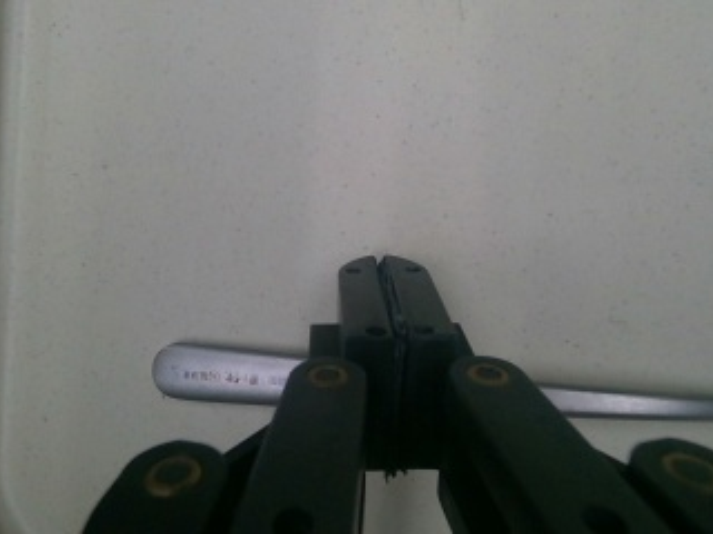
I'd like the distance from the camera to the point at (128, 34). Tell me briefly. Roughly 11.9 cm.
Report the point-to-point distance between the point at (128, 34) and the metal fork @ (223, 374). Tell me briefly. 8.8 cm
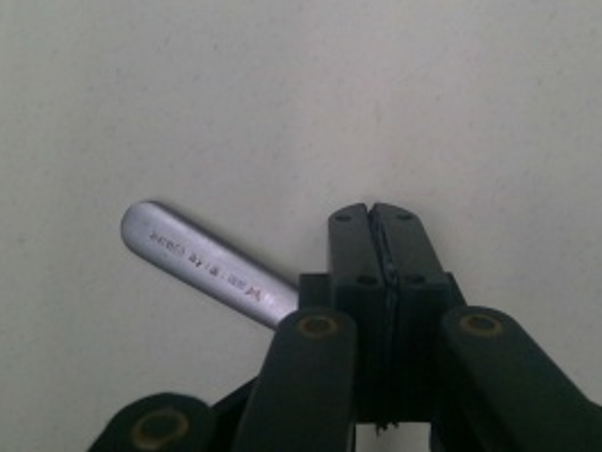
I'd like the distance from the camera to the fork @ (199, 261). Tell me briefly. Roughly 11.7 cm.
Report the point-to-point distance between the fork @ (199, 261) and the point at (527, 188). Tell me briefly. 7.5 cm
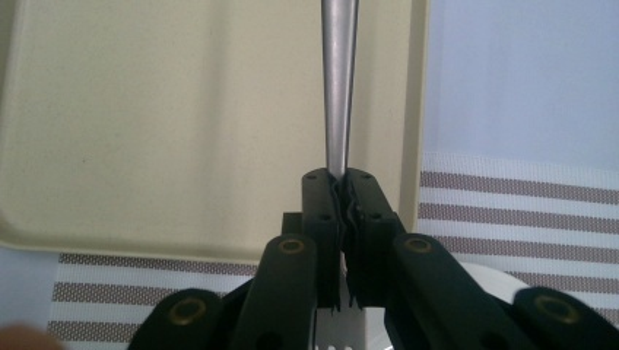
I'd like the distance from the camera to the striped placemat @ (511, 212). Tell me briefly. Roughly 23.4 cm.
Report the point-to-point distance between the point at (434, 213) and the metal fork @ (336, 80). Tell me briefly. 17.3 cm
